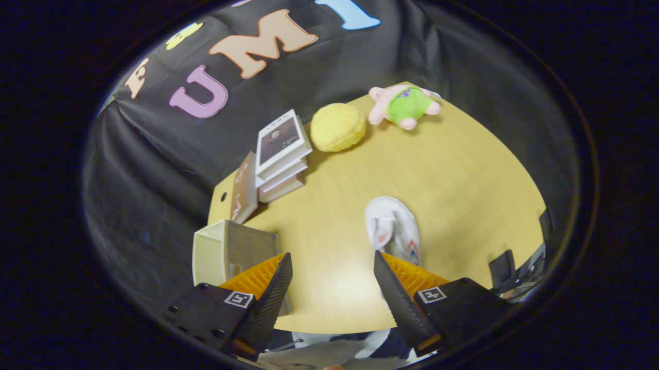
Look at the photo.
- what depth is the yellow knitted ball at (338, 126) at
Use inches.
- Around 15.4 in
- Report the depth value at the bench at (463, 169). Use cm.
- Around 29.3 cm
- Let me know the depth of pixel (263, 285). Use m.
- Around 0.085 m
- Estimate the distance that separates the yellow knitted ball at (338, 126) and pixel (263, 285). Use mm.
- Around 404 mm
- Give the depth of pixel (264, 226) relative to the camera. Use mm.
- Around 467 mm
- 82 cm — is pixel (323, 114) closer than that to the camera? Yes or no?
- Yes
